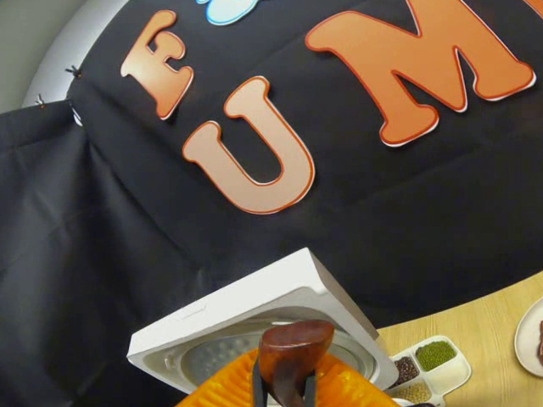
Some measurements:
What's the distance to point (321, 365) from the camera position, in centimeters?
10.3 centimeters
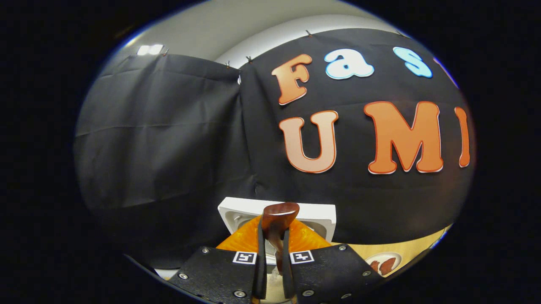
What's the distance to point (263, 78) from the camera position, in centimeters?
85.5 centimeters
